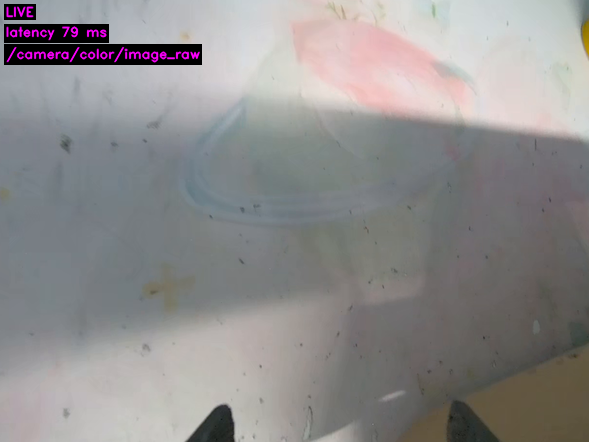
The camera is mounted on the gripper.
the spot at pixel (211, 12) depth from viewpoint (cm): 23.1
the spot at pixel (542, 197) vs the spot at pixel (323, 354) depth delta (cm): 9.5
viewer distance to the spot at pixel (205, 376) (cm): 18.0
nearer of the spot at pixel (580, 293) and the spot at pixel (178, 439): spot at pixel (178, 439)
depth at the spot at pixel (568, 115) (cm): 33.9
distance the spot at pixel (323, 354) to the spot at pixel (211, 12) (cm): 22.1
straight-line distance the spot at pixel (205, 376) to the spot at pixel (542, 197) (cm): 33.1
